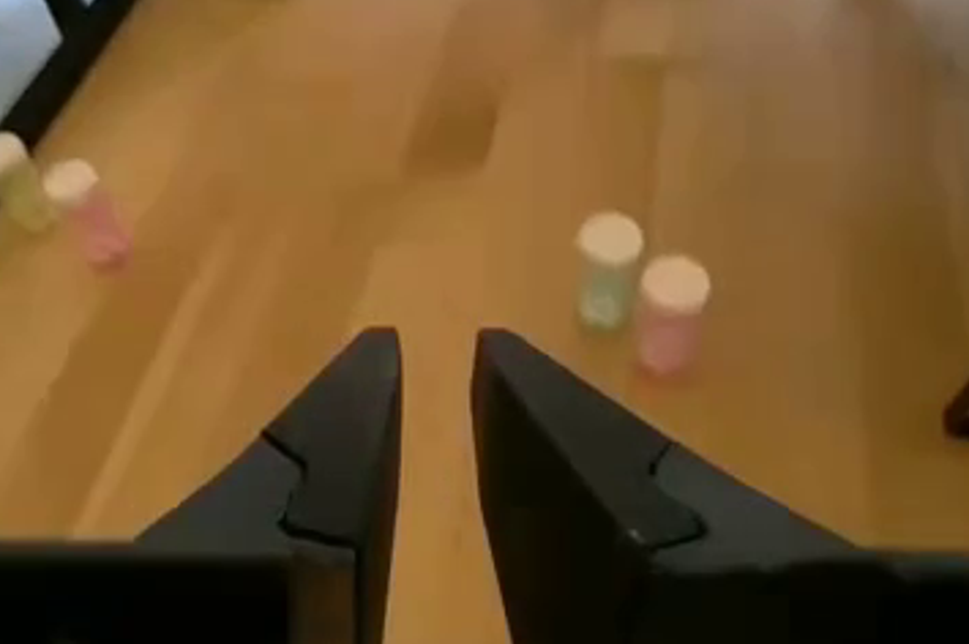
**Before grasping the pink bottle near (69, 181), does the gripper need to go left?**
yes

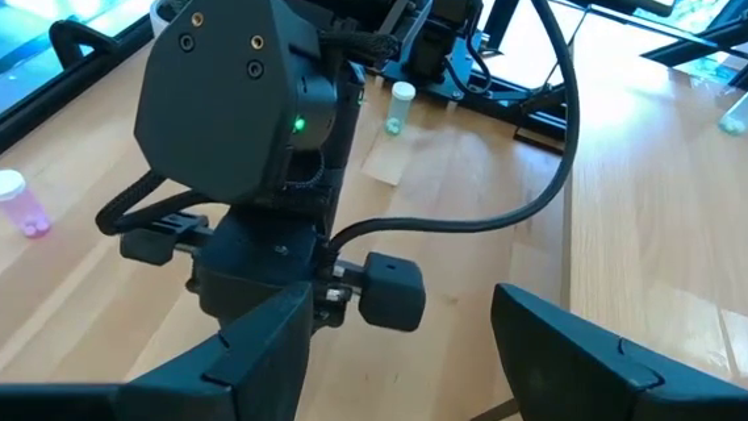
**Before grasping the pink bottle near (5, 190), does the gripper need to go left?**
yes

